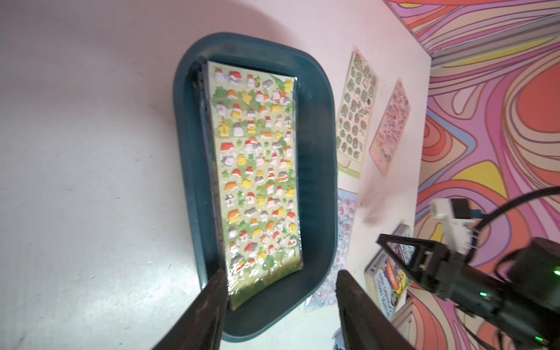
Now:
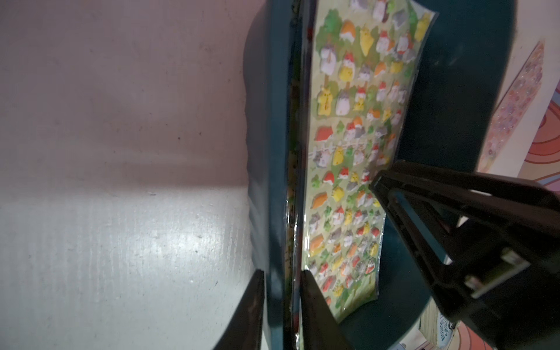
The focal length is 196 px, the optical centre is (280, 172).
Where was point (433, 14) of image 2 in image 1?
[293, 78]
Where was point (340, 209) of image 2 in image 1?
[251, 194]
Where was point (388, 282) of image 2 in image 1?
[309, 254]
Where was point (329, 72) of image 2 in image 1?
[223, 114]
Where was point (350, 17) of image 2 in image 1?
[231, 88]
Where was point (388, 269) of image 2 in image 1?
[309, 245]
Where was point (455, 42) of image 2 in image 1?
[309, 91]
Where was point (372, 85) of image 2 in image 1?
[259, 118]
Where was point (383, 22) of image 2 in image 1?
[256, 87]
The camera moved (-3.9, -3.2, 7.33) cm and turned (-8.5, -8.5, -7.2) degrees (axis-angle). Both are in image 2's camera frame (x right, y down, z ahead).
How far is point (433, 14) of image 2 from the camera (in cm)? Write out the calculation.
In image 1: (293, 78)
Lens distortion: small, but non-square pixels can throw off triangulation
Depth by eye ≈ 12.5 cm
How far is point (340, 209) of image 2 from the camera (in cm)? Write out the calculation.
In image 1: (251, 194)
Lens distortion: small
Without the rotation = (251, 194) rotated by (8.5, 8.5, 7.2) degrees = (280, 163)
Disparity in x = 280 − 340 = -60 px
Pixels from centre = 280 − 280 = 0 px
Depth = (focal length × move right − pixels from centre × move ahead) ÷ disparity = (196 × (-3.9) − 0 × 7.33) ÷ (-60) = (-764.4 − 0) ÷ (-60) = -764.4 ÷ (-60) = 12.7 cm
